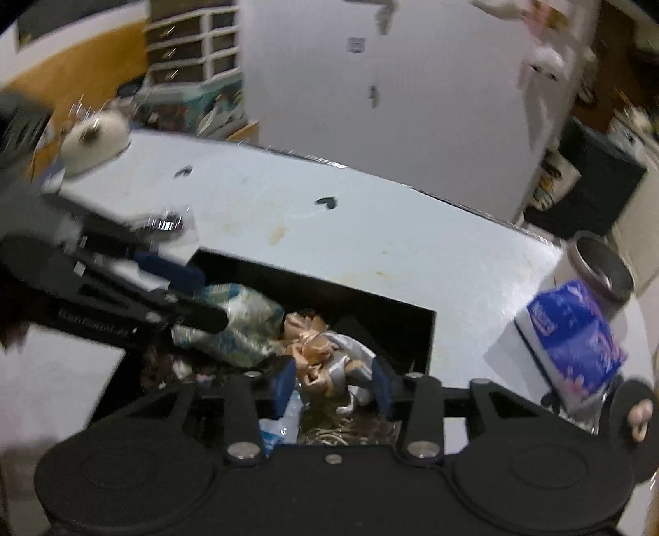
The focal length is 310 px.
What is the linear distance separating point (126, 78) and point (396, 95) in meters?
1.204

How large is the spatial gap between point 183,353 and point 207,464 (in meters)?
0.180

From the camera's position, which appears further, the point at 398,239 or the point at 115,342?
the point at 398,239

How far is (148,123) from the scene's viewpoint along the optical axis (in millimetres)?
883

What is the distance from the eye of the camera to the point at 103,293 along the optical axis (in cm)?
10.4

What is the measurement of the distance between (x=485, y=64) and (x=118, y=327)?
39.63 inches

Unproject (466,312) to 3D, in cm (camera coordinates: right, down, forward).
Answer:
(13.5, 2.7, 29.8)

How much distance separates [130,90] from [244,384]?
1443 millimetres

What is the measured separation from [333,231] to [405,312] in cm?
18.0

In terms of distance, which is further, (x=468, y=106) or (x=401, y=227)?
(x=468, y=106)

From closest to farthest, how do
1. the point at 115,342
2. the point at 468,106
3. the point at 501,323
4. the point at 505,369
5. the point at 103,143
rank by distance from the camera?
the point at 115,342
the point at 505,369
the point at 501,323
the point at 103,143
the point at 468,106

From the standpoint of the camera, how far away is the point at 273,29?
0.798m

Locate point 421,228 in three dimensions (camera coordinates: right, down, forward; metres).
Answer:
(0.109, -0.074, 0.376)

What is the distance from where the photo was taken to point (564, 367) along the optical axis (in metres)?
0.221

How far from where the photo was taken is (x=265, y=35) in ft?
2.707

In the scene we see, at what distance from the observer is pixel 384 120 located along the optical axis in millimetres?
933

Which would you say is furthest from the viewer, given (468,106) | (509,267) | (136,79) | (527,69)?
(136,79)

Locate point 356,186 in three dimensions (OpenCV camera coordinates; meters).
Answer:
(0.029, -0.144, 0.425)

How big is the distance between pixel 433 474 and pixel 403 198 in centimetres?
40.5

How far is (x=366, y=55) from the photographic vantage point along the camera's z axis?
2.563ft

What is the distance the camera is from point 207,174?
0.439 meters

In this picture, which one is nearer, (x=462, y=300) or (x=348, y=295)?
(x=348, y=295)

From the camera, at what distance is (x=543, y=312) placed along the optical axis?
247 millimetres
